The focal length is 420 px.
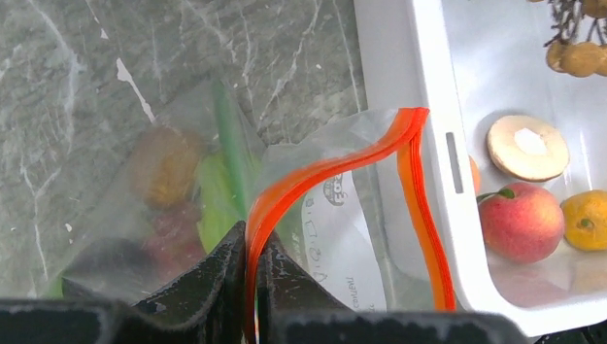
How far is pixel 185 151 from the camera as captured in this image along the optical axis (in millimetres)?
351

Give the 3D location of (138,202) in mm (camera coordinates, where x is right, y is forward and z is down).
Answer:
(-135, 333, 25)

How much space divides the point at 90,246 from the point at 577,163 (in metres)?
0.500

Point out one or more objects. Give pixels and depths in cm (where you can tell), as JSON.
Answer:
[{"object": "white bin", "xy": [389, 60], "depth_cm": 34.2}, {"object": "orange round fruit", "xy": [163, 165], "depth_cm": 34.4}, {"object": "green pod", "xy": [220, 188], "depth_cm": 35.4}, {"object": "red-orange zipper", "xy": [317, 172]}, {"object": "small orange fruit", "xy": [597, 221], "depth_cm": 41.9}, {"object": "round pale slice", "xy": [526, 148], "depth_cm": 42.1}]

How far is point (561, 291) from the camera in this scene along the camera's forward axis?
1.031 ft

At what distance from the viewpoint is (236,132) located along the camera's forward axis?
1.205ft

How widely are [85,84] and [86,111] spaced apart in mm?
23

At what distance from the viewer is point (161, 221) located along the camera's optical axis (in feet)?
1.104

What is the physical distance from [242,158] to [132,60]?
0.126m

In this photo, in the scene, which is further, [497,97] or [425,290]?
[497,97]

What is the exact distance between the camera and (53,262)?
306mm

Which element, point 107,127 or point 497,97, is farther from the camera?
point 497,97

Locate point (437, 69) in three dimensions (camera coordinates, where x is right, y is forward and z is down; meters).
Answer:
(0.083, 0.269, -0.064)

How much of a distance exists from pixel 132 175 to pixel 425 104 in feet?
0.758

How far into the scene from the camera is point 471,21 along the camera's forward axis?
0.471 metres

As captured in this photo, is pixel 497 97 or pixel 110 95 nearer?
pixel 110 95

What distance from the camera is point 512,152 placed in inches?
16.30

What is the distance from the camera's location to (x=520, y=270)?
390mm
